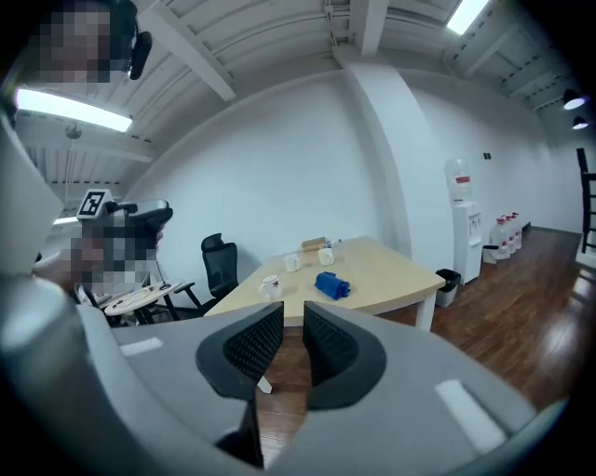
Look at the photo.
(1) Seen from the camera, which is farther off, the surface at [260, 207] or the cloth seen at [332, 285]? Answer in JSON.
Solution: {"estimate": "surface at [260, 207]"}
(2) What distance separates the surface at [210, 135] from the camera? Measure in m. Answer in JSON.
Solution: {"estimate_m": 1.38}
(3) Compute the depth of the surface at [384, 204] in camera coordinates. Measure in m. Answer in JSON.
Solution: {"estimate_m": 1.19}
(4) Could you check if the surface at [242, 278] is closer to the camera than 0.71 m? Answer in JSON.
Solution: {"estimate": false}
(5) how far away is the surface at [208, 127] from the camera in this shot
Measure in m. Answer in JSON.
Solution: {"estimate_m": 1.37}
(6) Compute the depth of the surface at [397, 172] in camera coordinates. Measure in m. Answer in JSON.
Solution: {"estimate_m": 0.92}
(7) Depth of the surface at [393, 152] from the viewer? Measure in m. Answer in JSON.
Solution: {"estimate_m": 0.89}
